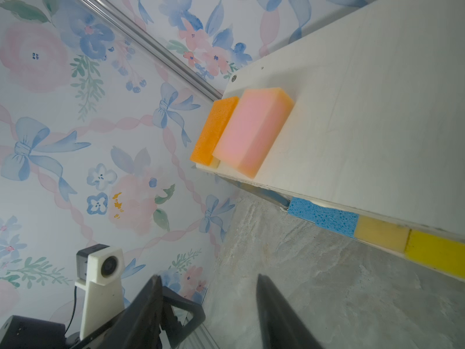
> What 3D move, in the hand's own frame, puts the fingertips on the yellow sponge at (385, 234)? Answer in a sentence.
Measured from the fingertips in the gripper frame, the yellow sponge at (385, 234) lies 30.0 cm to the right, 14.4 cm down and 18.5 cm forward.
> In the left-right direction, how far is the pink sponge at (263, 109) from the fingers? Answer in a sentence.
I need to move sideways to line up with the pink sponge at (263, 109), and the move is 6.8 cm to the right.
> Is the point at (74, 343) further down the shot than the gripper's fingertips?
Yes.
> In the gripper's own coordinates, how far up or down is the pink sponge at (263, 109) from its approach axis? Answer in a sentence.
In the wrist camera image, the vertical offset of the pink sponge at (263, 109) from the gripper's pointing line is 4.7 cm up.
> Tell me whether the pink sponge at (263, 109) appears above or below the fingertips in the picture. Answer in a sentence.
The pink sponge at (263, 109) appears above the fingertips in the picture.
